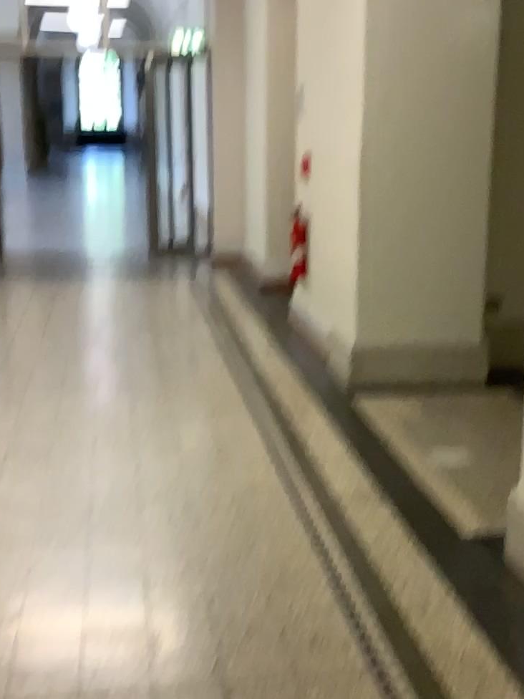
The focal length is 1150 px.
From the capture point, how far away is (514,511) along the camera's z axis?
4038mm

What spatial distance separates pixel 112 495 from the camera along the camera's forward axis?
4754 millimetres

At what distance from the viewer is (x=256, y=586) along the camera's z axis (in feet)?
12.6

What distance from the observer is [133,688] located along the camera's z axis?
3159 mm

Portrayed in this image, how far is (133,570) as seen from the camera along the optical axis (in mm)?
3993

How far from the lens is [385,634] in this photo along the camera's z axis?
11.5 feet
